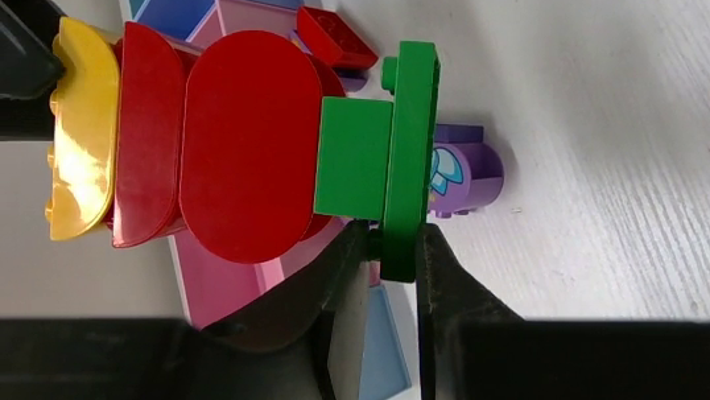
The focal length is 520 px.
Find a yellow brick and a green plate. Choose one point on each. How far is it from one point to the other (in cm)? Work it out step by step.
Yellow brick: pixel (77, 147), depth ≈ 14.5 cm
Green plate: pixel (416, 139), depth ≈ 13.6 cm
Offset in the image plane ≈ 9.6 cm
Depth offset = 14.5 − 13.6 = 0.9 cm
Distance = √(offset in the image plane² + depth offset²) = √(9.6² + 0.9²) = 9.6 cm
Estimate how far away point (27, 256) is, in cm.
55.3
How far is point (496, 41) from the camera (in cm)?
29.4
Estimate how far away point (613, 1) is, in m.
0.25
